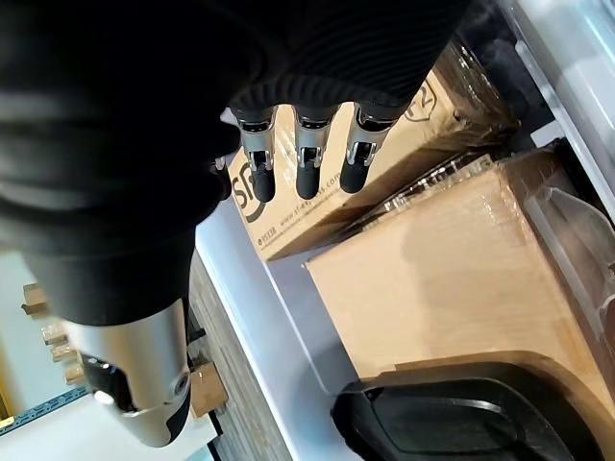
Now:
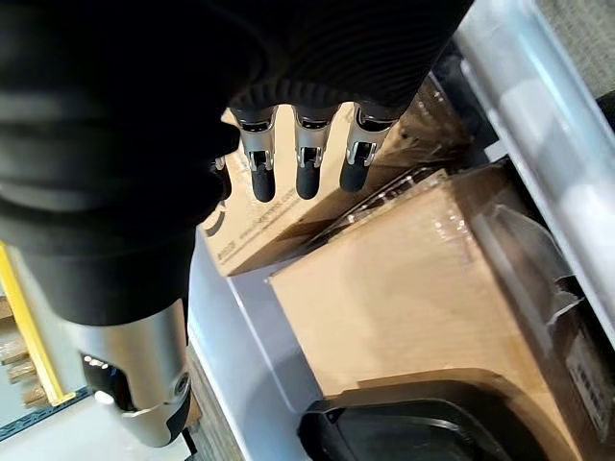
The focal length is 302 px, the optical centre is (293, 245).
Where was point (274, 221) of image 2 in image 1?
[316, 206]
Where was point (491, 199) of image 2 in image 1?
[543, 182]
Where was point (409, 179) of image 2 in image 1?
[453, 164]
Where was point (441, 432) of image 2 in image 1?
[482, 413]
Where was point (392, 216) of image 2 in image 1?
[439, 200]
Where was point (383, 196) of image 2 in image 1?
[425, 182]
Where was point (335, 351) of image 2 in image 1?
[373, 334]
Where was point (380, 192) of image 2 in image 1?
[423, 177]
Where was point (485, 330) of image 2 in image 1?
[534, 313]
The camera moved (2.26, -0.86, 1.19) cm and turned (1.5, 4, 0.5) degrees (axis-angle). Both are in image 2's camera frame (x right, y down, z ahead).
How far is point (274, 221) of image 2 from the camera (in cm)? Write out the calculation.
In image 1: (316, 206)
Lens distortion: small
Corrected for the turn = (316, 206) rotated by (-1.5, -4, -0.5) degrees = (295, 214)
Disparity in x = 295 - 274 = 21 px
Pixels from centre = 295 - 293 = 2 px
Depth = (focal length × move right - pixels from centre × move ahead) / disparity = (302 × 2.26 - 2 × 1.19) / 21 = (682.52 - 2.38) / 21 = 680.14 / 21 = 32.4 cm
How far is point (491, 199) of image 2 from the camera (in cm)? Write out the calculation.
In image 1: (543, 182)
Lens distortion: small
Corrected for the turn = (543, 182) rotated by (-1.5, -4, -0.5) degrees = (508, 191)
Disparity in x = 508 - 491 = 17 px
Pixels from centre = 508 - 293 = 215 px
Depth = (focal length × move right - pixels from centre × move ahead) / disparity = (302 × 2.26 - 215 × 1.19) / 17 = (682.52 - 255.85) / 17 = 426.67 / 17 = 25.1 cm
